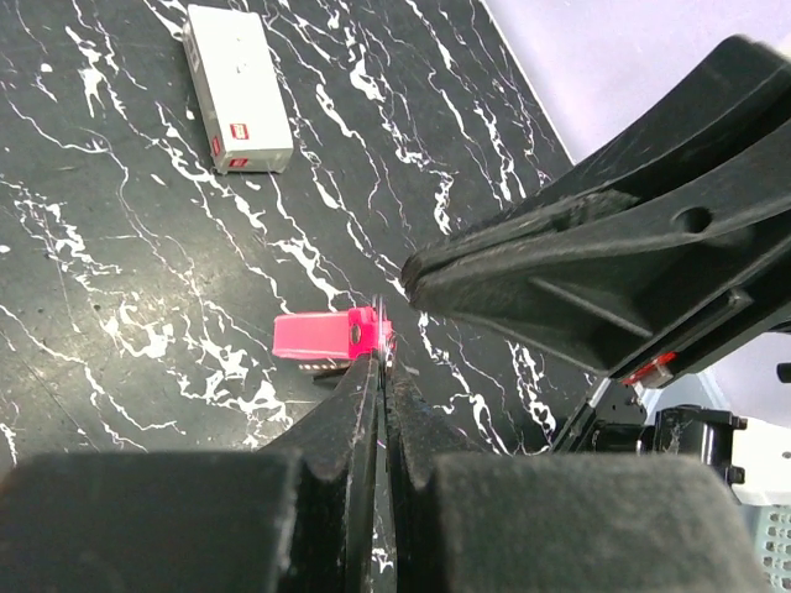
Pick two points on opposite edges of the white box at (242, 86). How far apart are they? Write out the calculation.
Actual span ~ 5.9 cm
Edges: (198, 98), (276, 78)
Apparent span = sqrt((276 - 198)**2 + (98 - 78)**2) = 81 px
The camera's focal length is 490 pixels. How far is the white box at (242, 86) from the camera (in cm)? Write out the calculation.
Distance from the camera = focal length * actual span / apparent span = 490 * 5.9 / 81 = 35.7 cm
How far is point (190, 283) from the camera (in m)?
0.341
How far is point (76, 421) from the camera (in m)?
0.290
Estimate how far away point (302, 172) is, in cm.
40.6
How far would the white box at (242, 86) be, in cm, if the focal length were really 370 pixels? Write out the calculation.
Distance from the camera = focal length * actual span / apparent span = 370 * 5.9 / 81 = 27.0 cm
